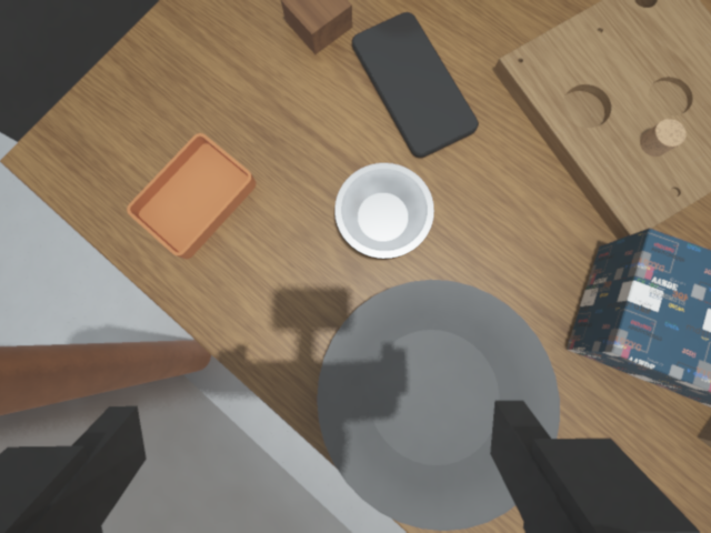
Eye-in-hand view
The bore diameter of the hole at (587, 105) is 43 millimetres.
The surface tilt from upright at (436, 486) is 67°.
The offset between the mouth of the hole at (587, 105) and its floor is 10 millimetres.
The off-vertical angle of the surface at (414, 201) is 39°.
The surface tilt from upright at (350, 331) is 67°.
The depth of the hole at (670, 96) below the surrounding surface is 6 millimetres.
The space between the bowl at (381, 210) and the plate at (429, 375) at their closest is 24 millimetres.
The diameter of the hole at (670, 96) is 38 millimetres.
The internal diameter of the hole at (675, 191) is 9 millimetres.
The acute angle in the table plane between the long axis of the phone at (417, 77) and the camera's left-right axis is 64°.
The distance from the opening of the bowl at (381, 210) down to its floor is 21 millimetres.
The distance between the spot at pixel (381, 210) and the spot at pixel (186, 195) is 183 millimetres.
